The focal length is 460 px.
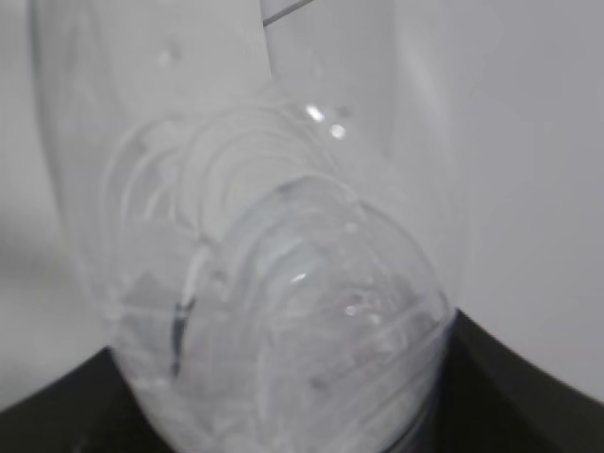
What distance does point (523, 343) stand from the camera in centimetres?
33.6

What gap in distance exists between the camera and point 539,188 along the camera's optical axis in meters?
0.347

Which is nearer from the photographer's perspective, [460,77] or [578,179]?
[578,179]

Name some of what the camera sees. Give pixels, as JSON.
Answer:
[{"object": "bottle", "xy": [273, 283]}]

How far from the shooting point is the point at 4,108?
0.224 metres

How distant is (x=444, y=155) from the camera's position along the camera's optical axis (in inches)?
15.04

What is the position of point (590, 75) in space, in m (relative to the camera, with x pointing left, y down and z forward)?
(-0.209, -0.098, 0.342)

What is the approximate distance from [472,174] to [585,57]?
115 millimetres

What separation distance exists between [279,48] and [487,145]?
9.25 inches

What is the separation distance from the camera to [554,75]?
0.354 metres

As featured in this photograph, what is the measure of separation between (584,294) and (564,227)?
4.8 cm

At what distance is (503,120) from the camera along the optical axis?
1.206ft

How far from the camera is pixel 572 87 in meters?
0.346

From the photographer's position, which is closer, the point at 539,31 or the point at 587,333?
the point at 587,333

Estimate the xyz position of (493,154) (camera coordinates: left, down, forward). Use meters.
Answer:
(-0.149, -0.044, 0.368)

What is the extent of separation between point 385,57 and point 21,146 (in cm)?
30.9

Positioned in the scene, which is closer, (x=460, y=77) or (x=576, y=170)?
(x=576, y=170)

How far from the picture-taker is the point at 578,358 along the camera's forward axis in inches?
12.52
